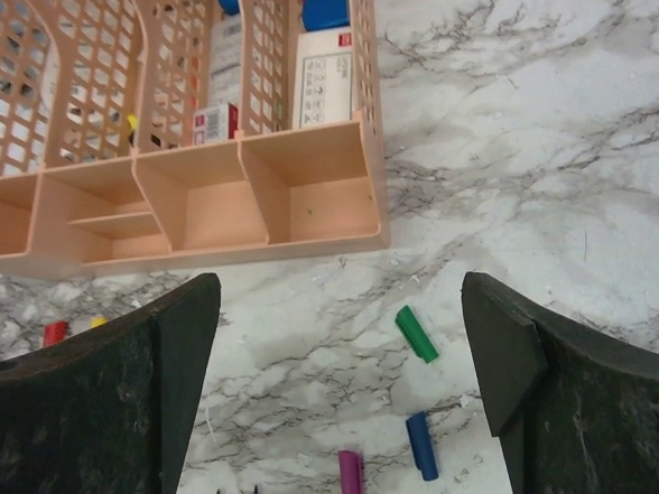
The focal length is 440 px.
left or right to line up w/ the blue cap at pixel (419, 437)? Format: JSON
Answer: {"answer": "right"}
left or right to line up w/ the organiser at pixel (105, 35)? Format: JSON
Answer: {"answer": "left"}
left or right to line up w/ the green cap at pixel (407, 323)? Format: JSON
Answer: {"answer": "right"}
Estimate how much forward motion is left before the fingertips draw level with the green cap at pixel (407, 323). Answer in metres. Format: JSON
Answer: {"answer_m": 0.065}
